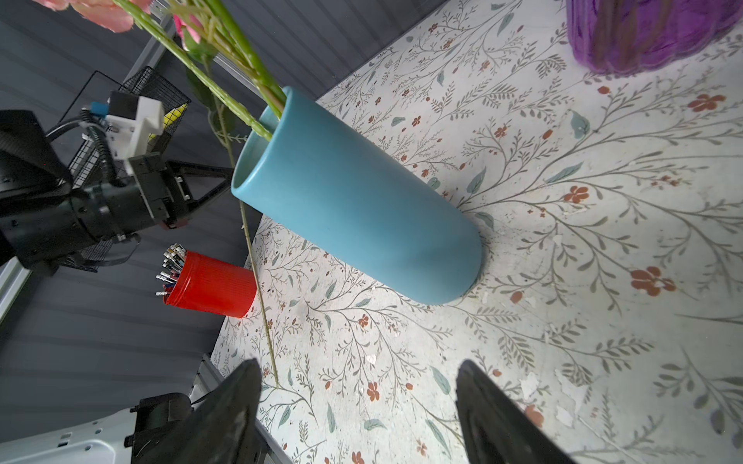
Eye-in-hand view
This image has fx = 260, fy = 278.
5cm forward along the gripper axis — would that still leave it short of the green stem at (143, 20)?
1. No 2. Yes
2
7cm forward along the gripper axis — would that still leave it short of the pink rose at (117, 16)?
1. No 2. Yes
2
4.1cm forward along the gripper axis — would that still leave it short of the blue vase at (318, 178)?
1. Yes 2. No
1
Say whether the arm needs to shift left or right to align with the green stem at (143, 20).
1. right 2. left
2
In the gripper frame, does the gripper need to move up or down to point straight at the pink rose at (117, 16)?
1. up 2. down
1
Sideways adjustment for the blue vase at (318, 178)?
left by 2.0cm
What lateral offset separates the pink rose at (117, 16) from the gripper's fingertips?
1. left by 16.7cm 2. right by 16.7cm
1
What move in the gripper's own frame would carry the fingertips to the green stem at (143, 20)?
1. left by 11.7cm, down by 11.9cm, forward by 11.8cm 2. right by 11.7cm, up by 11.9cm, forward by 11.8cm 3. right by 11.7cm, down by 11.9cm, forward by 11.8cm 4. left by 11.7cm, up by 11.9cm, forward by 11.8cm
4
